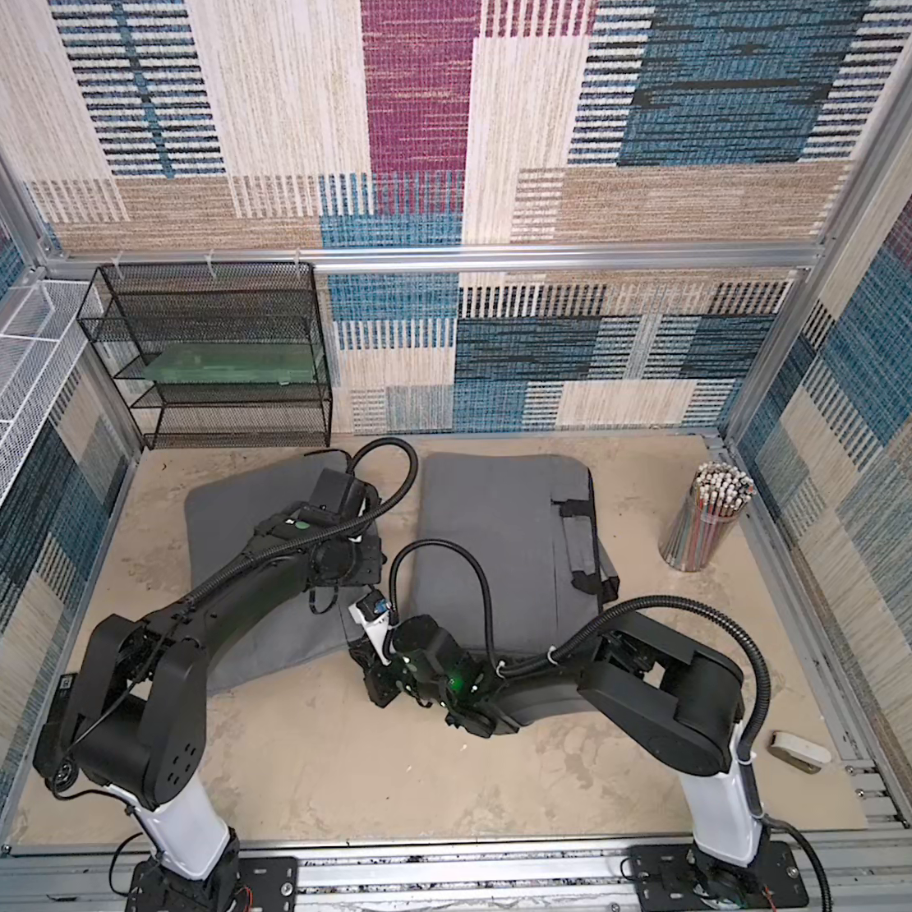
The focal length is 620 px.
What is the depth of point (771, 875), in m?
0.76
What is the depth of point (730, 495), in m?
0.90
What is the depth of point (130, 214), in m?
0.91
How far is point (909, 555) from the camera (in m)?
0.84
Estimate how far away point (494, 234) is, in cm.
95.4
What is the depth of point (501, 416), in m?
1.25
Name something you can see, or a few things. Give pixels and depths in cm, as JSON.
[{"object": "black wire mesh shelf", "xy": [206, 354], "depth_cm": 99.6}, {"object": "green tray on shelf", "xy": [236, 365], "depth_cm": 95.1}, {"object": "cup of pencils", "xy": [718, 493], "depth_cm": 90.0}, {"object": "white eraser block", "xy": [805, 755], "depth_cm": 81.7}]
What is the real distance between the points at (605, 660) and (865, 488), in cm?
62.5
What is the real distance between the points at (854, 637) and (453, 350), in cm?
78.9
